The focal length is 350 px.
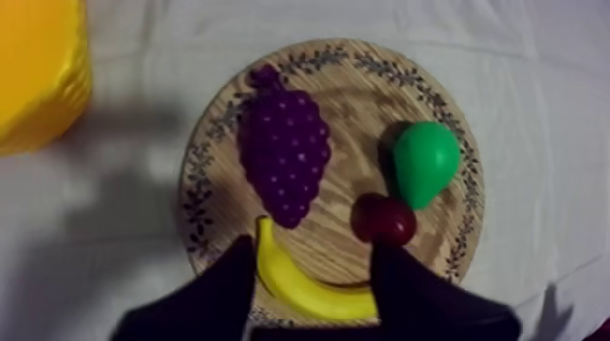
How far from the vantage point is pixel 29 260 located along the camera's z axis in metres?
0.256

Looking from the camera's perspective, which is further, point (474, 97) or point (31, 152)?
point (474, 97)

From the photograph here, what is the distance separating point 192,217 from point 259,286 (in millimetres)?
87

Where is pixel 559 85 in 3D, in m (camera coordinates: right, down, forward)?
(0.414, -0.143, 0.447)

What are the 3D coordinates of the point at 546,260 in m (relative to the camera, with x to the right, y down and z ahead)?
(0.366, 0.133, 0.428)

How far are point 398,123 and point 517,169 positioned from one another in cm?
20.0

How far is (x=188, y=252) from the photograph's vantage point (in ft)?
0.980

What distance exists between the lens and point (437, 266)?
362mm

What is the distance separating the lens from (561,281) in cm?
44.2

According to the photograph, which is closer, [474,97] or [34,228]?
[34,228]

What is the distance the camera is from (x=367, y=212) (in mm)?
330

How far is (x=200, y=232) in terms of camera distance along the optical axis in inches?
11.69

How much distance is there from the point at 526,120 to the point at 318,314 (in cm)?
38.2

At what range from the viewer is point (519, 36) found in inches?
16.67

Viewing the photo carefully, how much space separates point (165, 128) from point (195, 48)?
0.081 meters

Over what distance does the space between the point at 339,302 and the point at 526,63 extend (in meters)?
0.423

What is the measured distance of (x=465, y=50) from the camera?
390 mm

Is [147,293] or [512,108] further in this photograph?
[512,108]

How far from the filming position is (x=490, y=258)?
15.49 inches

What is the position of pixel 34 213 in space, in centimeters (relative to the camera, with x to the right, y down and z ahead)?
(-25.9, 3.8, 26.0)

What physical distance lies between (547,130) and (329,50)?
0.360m
